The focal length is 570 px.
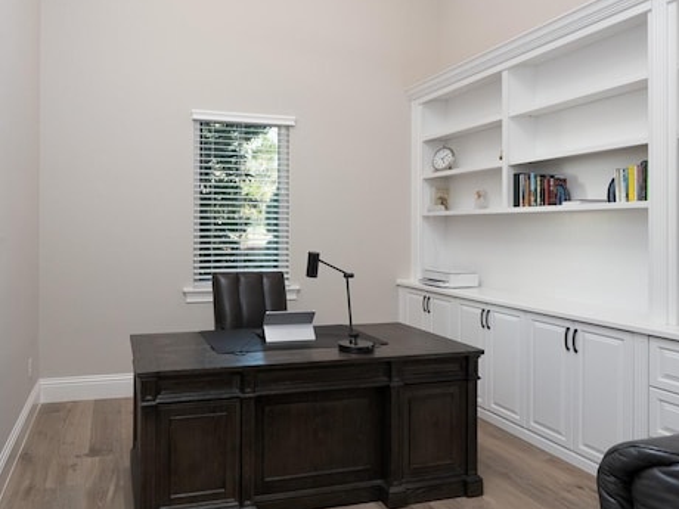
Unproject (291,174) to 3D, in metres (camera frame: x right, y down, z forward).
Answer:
(-0.44, -0.73, 5.08)

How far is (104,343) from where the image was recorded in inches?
180

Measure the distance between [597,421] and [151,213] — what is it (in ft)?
11.5

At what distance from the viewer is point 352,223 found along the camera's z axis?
17.5ft

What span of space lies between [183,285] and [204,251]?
0.34 meters

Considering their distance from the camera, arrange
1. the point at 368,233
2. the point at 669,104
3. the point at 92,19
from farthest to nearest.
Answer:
the point at 368,233 → the point at 92,19 → the point at 669,104

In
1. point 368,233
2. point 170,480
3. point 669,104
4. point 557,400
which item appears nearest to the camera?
point 170,480

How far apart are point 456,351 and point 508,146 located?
1893mm

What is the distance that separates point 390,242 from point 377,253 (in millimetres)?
169

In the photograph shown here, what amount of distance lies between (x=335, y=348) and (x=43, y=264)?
268 centimetres

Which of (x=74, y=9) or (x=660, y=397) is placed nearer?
(x=660, y=397)

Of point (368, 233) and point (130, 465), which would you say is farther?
point (368, 233)

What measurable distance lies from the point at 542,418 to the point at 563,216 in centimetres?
141

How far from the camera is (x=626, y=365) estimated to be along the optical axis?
3.24 meters

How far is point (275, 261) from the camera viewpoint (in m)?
5.09

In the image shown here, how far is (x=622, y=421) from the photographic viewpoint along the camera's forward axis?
3.28m

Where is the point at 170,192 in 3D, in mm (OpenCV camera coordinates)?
(-1433, -525, 4673)

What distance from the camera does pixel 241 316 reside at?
12.1ft

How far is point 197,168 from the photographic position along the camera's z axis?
476cm

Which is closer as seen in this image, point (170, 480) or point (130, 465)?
point (170, 480)

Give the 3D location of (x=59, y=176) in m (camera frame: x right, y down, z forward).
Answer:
(-2.24, -0.63, 4.35)

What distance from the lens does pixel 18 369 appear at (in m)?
3.50

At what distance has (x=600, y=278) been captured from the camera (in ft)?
12.9
